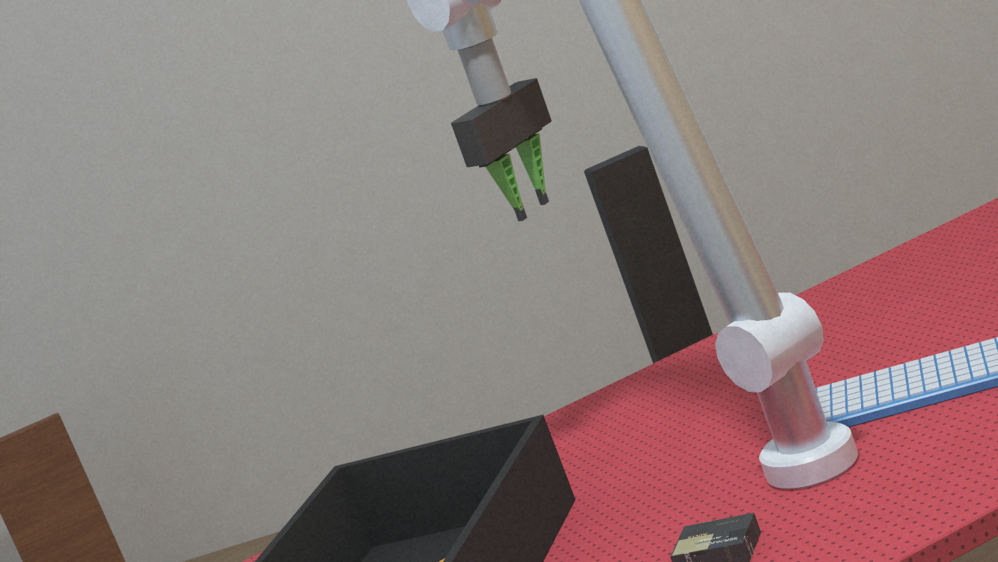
Input: Tell me how far into the scene pixel (388, 212) sits, measured from the camera.
Options: 257 centimetres | 438 centimetres | 1269 centimetres | 745 centimetres
Output: 438 centimetres
Input: I'm checking: the keyboard at (912, 384) further than 100 centimetres from the camera?
Options: Yes | No
Output: Yes
Input: Compared with pixel (266, 177), is pixel (947, 425) closer to the camera?
Options: Yes | No
Output: Yes
Input: what depth is pixel (542, 423) at
Options: 317 centimetres | 148 centimetres | 216 centimetres | 101 centimetres
Output: 216 centimetres
Input: In this photo, does the box at (718, 540) lie less than 400 centimetres from the point the shot was taken from?
Options: No | Yes
Output: Yes
Input: What distance separates pixel (302, 520) from the camera?
Options: 86 centimetres | 135 centimetres | 54 centimetres | 214 centimetres
Output: 214 centimetres
Input: Of pixel (906, 317) and pixel (785, 107), which is a longer way from the camera?
Options: pixel (785, 107) | pixel (906, 317)
Output: pixel (785, 107)
Input: Straight-line distance, the box at (718, 540) to the keyboard at (912, 384)?
Options: 39 centimetres | 20 centimetres
Output: 39 centimetres
